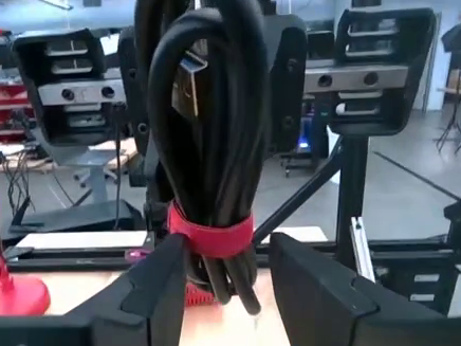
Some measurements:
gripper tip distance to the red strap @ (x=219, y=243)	0.008 m
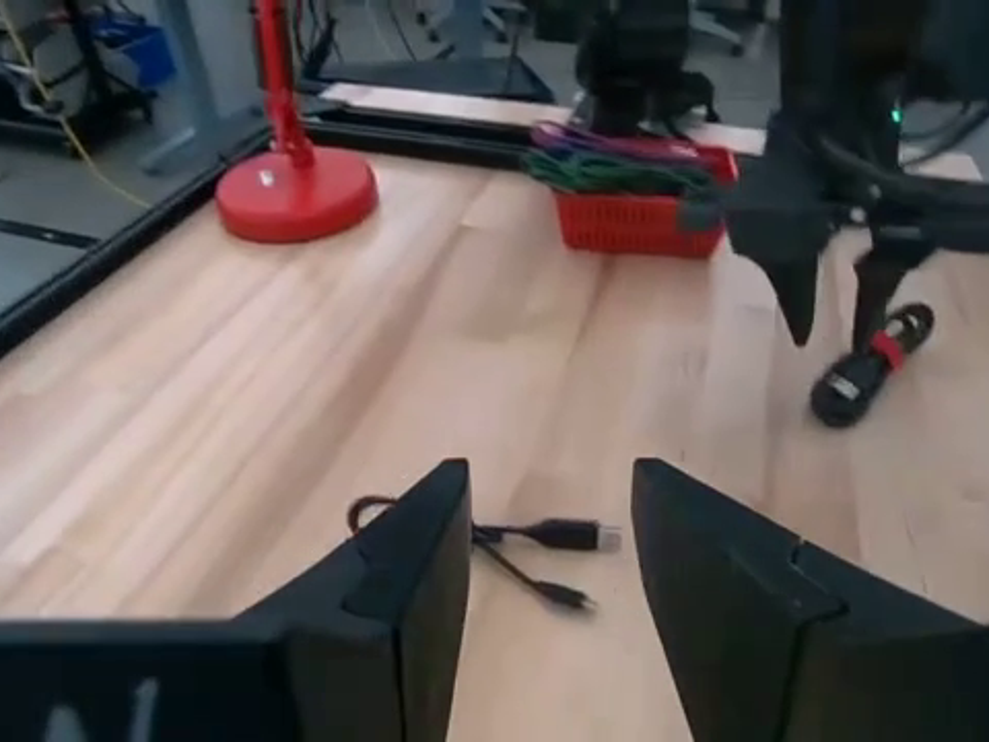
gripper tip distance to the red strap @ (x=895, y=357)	0.414 m
